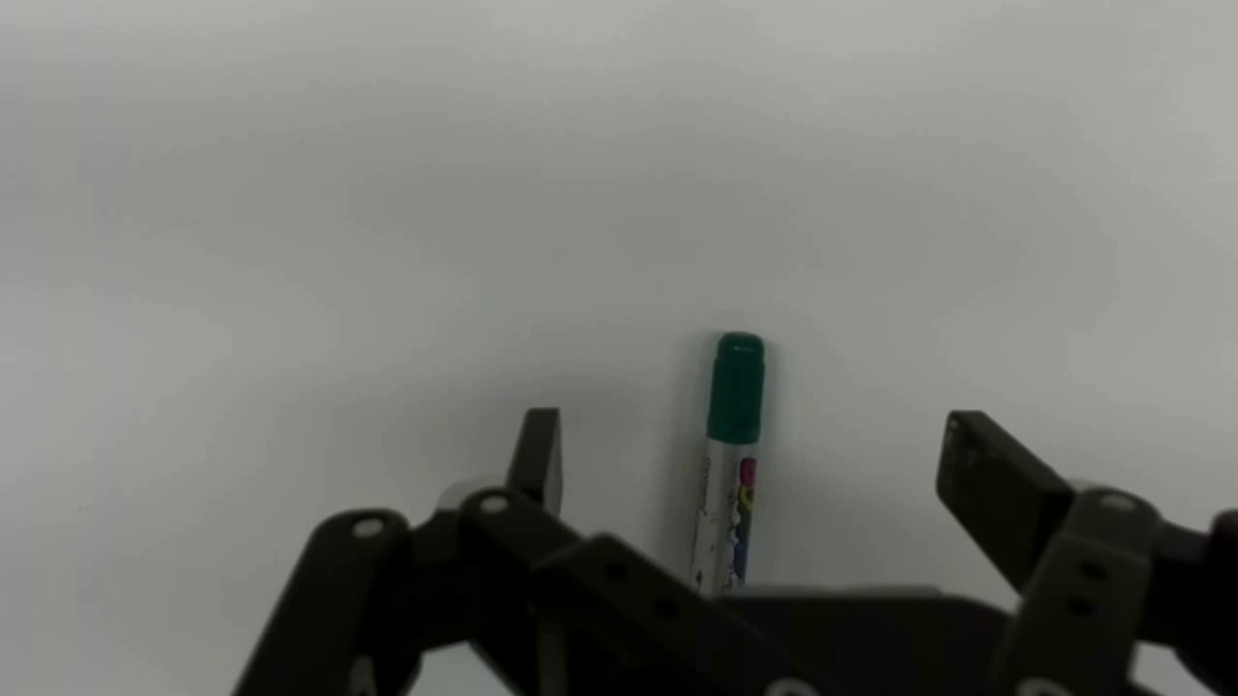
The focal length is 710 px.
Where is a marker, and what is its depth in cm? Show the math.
Position in the image: (732, 433)
Opposite edges: (704, 461), (755, 467)
Size in the image = √((755 − 704)² + (467 − 461)²) = 51 px
True size ≈ 1.6 cm
Depth = focal length × true size / size in the image = 710 × 1.6 / 51 = 22.3 cm
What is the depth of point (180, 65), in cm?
21.2
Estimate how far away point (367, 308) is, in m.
0.228
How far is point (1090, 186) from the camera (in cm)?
22.6
